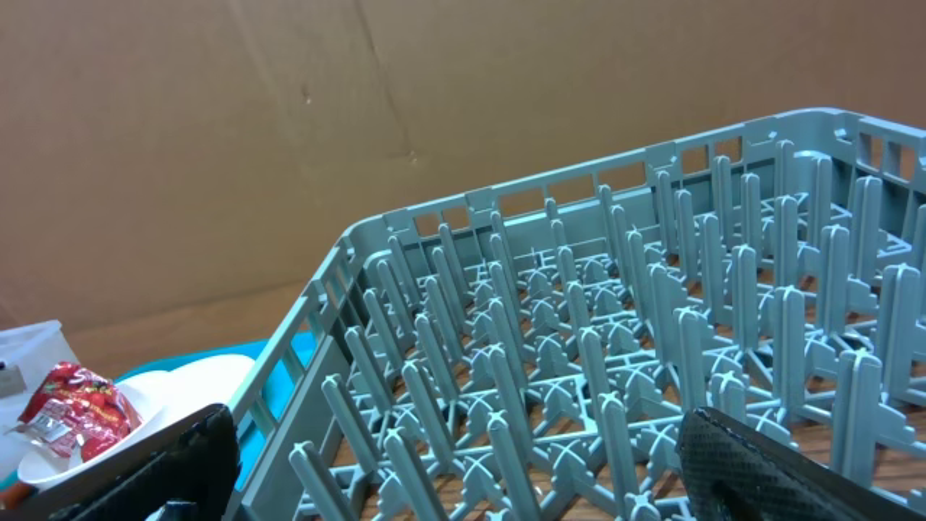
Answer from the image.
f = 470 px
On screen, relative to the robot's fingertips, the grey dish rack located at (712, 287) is higher.
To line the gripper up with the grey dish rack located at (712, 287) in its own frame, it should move 19.2 centimetres right and 9.7 centimetres down.
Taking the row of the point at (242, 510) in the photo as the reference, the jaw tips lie above it.
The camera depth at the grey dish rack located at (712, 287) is 35.8 centimetres.
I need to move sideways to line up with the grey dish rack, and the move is 19.2 centimetres right.
